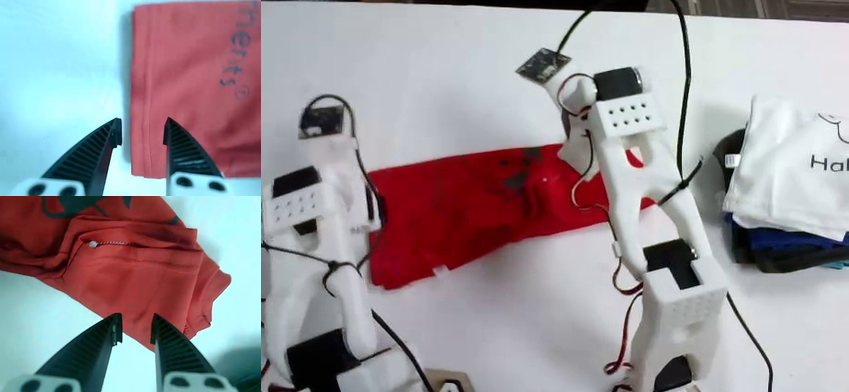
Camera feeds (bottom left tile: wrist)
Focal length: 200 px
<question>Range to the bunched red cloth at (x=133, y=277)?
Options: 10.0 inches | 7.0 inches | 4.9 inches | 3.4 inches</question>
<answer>7.0 inches</answer>
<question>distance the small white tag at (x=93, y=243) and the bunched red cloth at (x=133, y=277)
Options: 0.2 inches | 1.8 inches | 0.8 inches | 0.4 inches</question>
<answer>1.8 inches</answer>
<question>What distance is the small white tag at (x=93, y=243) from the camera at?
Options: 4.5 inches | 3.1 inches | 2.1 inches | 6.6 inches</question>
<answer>6.6 inches</answer>
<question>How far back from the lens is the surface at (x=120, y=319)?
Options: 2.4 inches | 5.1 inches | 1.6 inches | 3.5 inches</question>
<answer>5.1 inches</answer>
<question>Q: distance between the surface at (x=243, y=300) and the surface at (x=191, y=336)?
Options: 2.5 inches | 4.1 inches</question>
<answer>2.5 inches</answer>
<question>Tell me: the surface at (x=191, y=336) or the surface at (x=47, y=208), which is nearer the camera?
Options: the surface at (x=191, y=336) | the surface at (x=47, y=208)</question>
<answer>the surface at (x=47, y=208)</answer>
